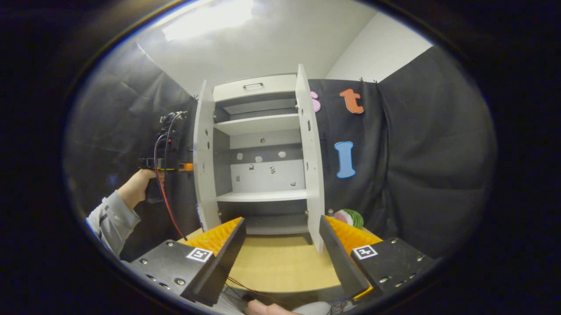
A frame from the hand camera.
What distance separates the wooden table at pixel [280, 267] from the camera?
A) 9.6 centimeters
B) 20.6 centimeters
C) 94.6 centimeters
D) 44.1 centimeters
D)

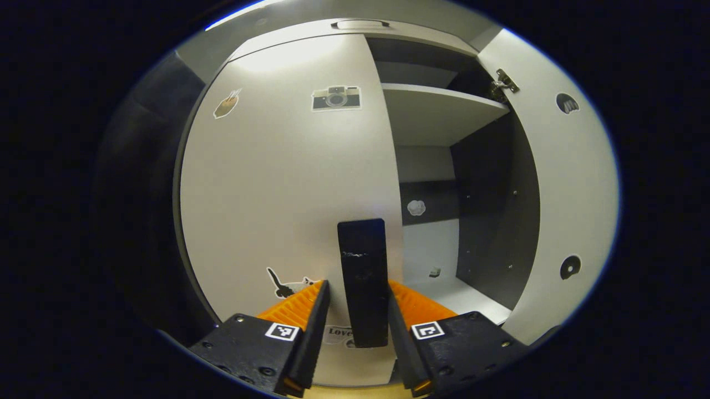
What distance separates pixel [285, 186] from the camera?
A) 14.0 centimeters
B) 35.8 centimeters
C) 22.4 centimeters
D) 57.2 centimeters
A)

